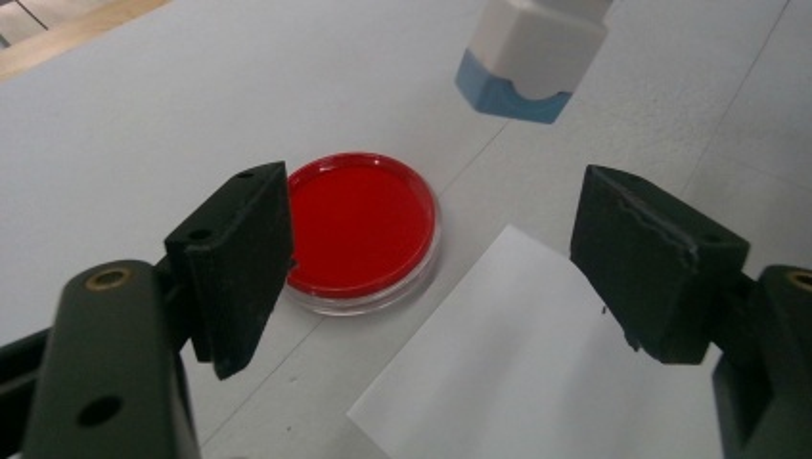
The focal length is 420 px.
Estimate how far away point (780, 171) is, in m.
0.202
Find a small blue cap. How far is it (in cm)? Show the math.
Pixel: (489, 90)
Edge pixels: (458, 74), (558, 116)
Apparent size = sqrt((558 - 458)^2 + (116 - 74)^2) = 108 px
Physical size: about 3.0 cm
Depth = focal length * physical size / apparent size = 420 * 3.0 / 108 = 11.7 cm
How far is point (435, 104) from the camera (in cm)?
24.3
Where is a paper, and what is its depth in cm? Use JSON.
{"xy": [518, 379], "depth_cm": 15.0}
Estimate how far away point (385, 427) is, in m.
0.143
